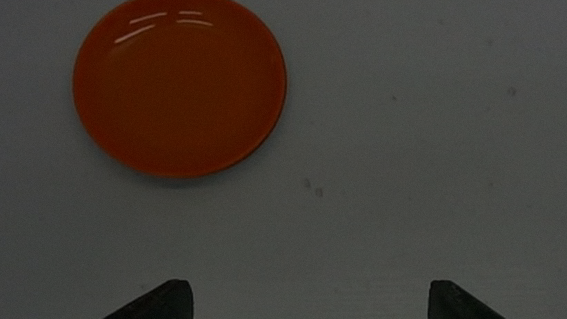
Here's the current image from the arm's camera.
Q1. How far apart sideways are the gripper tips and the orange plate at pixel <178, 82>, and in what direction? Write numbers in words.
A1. Left: eleven centimetres

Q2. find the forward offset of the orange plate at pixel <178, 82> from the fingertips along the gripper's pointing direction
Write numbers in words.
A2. Twenty-six centimetres

